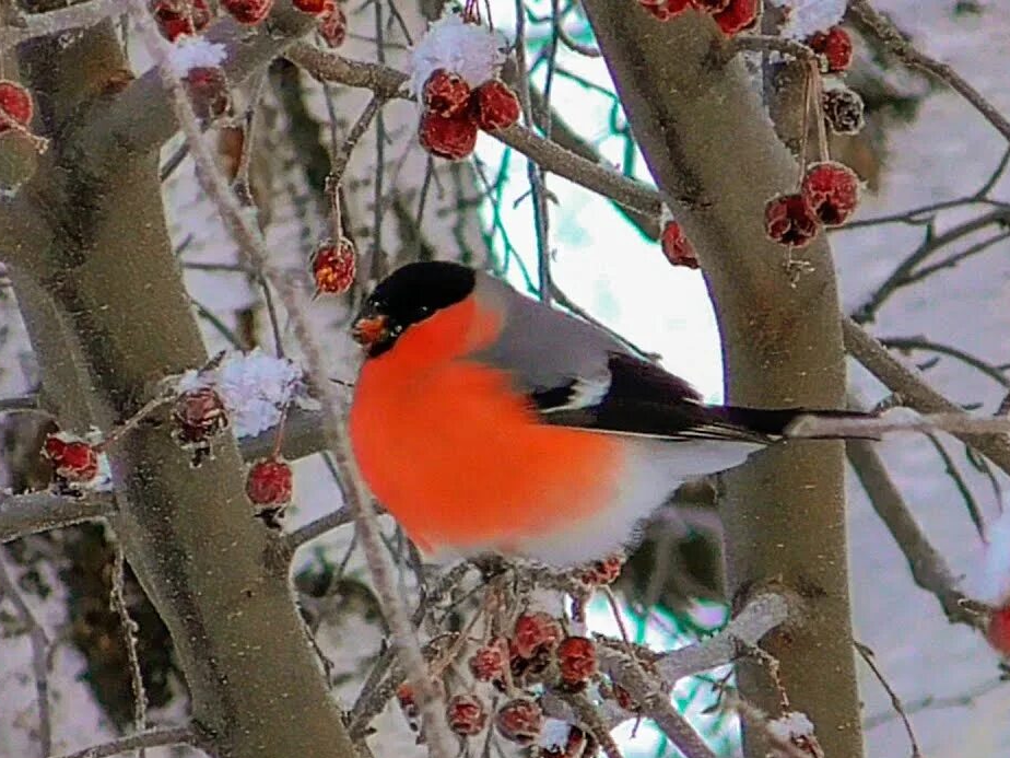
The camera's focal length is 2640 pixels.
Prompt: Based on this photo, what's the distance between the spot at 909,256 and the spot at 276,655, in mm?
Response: ~397 mm.

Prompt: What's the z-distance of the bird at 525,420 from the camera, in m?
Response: ~0.884 m.

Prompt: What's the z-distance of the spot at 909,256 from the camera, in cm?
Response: ~111.4 cm.

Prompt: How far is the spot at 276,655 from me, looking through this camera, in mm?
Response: ~836 mm.

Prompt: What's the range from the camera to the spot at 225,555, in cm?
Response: ~82.9 cm.

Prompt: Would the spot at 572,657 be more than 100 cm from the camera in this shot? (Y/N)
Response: N.

